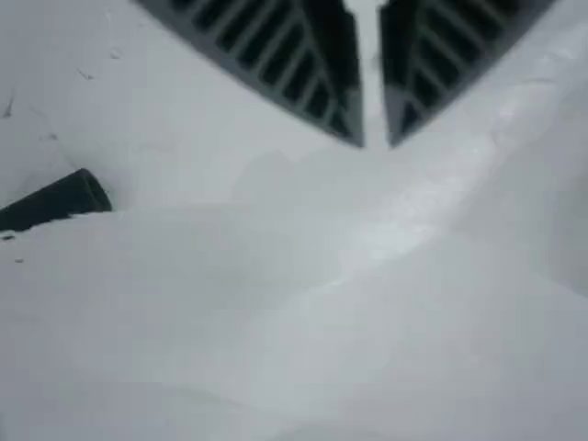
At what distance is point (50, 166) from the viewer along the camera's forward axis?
1.044ft

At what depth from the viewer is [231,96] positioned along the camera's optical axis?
0.285 metres

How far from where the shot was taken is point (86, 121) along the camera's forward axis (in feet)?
1.026

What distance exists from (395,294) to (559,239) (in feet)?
0.316

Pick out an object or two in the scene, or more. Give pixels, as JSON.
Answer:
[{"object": "black sleeve", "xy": [55, 204]}]

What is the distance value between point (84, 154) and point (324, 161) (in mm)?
180

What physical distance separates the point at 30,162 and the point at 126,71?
10.4 centimetres

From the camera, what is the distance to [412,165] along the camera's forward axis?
25.7cm

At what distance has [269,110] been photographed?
28.0 centimetres

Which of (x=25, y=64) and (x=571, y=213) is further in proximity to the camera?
(x=25, y=64)

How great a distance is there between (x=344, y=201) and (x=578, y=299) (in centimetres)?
14.0

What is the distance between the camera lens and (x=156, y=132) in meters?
0.299

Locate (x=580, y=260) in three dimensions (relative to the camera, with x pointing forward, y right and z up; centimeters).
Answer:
(23.3, 16.2, -2.6)

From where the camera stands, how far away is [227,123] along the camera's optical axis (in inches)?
11.25

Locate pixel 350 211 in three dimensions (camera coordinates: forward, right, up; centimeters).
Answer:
(26.5, 3.9, 0.1)

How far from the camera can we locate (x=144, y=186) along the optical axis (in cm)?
29.8
